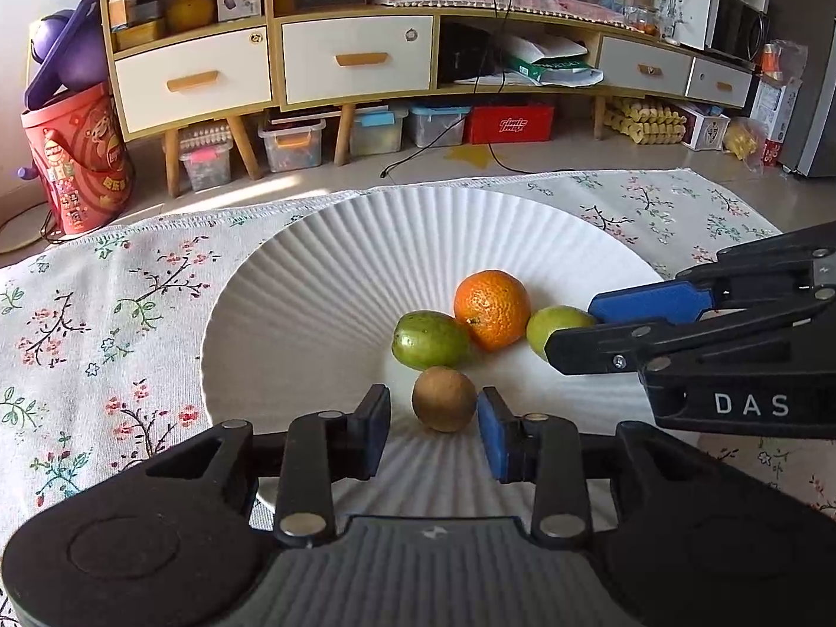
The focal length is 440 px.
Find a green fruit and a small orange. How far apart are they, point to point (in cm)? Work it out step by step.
Green fruit: pixel (428, 338), depth: about 17.8 cm
Small orange: pixel (491, 303), depth: about 18.9 cm
Offset across the image: about 3.0 cm
Depth offset = 18.9 - 17.8 = 1.1 cm
Straight-line distance = sqrt(offset across the image^2 + depth offset^2) = sqrt(3.0^2 + 1.1^2) = 3.2 cm
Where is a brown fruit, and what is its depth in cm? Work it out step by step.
Location: (445, 397)
Opposite edges: (434, 429), (454, 370)
Size in pixels = sqrt((454 - 434)^2 + (429 - 370)^2) = 62 px
Actual size: about 2.4 cm
Depth = focal length * actual size / size in pixels = 440 * 2.4 / 62 = 17.0 cm
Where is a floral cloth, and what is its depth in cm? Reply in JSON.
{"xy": [87, 338], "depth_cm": 19.0}
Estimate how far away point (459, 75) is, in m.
1.04
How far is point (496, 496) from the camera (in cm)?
13.4
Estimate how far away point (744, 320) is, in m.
0.10
